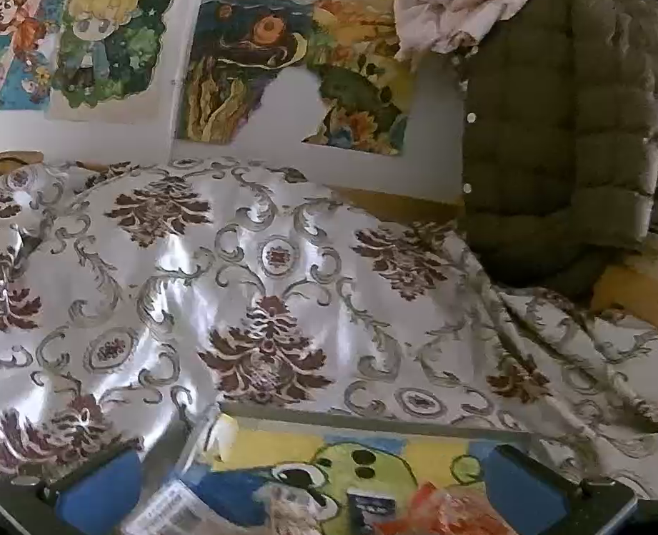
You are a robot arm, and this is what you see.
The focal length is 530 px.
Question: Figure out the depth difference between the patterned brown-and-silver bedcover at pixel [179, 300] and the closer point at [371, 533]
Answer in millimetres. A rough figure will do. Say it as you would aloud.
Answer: Two hundred eighty-six millimetres

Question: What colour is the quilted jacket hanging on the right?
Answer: The jacket is a dark olive brown.

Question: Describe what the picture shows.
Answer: A gripper's two jaws reach in from the bottom around a tray with a cartoon design holding small packets, in front of a patterned cover, with colourful pictures on the wall and a padded jacket hanging at the right.

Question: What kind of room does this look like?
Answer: A bedroom

